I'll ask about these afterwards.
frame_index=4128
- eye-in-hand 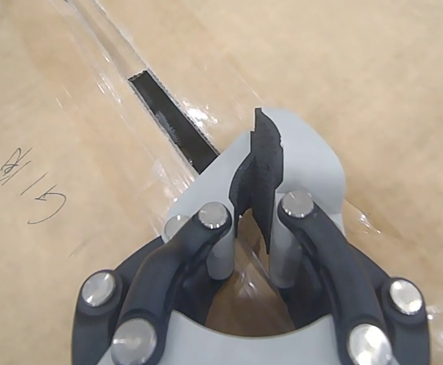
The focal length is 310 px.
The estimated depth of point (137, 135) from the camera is 5.2in.
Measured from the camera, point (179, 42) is 5.3in away.
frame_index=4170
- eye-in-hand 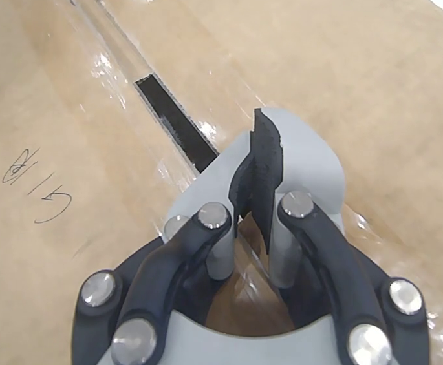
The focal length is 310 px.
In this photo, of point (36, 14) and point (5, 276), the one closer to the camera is point (5, 276).
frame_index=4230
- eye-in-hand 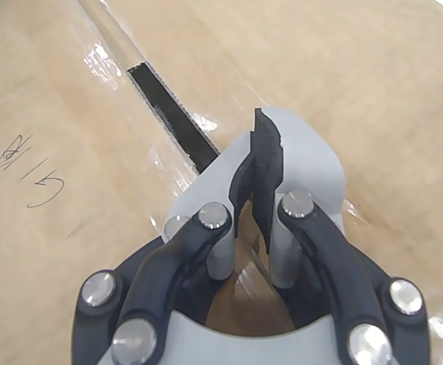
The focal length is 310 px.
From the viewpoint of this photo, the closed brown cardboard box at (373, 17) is 4.9in away.
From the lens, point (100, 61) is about 5.6in away.
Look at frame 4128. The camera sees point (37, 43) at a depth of 5.9in.
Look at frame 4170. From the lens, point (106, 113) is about 5.4in away.
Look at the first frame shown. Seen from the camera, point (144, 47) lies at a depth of 5.5in.
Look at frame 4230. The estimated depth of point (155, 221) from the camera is 4.8in.
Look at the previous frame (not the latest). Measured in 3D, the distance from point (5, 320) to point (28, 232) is 1.2in.
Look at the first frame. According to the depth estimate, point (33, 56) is 5.9in from the camera.
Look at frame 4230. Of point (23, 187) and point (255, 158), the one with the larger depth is point (23, 187).
